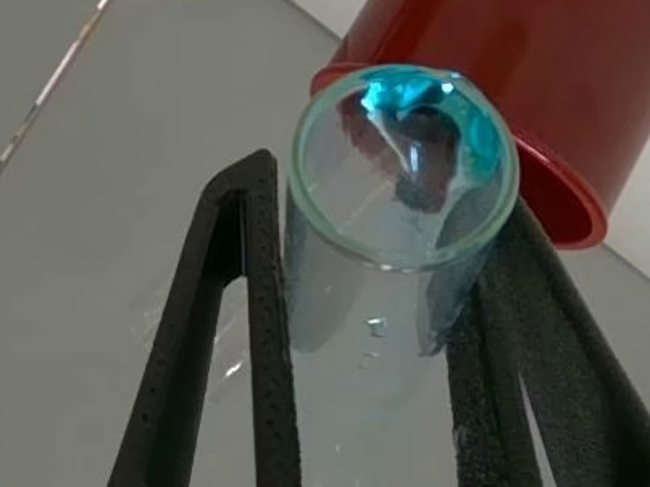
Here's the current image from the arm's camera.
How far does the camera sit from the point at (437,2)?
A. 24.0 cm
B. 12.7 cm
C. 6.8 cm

A

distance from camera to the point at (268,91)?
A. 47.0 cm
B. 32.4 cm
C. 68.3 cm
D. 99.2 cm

A

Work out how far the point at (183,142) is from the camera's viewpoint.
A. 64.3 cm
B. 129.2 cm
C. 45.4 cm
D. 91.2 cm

C

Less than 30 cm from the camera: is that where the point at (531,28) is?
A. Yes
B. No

A

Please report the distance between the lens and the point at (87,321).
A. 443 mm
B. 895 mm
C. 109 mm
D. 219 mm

A

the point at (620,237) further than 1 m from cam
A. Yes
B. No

B

